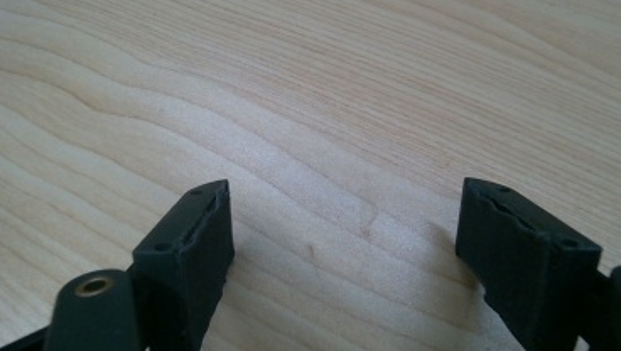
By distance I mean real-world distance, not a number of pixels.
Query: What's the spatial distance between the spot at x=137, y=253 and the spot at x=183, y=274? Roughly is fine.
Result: 8 millimetres
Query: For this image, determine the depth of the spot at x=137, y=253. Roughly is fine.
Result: 60 millimetres
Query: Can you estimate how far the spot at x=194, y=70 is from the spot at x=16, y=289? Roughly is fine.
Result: 93 millimetres
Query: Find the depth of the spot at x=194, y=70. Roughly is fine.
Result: 146 millimetres
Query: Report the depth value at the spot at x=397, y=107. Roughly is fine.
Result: 134 millimetres
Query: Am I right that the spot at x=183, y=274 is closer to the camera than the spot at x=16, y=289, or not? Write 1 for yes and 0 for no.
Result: 1
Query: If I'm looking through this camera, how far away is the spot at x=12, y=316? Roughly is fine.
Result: 101 millimetres
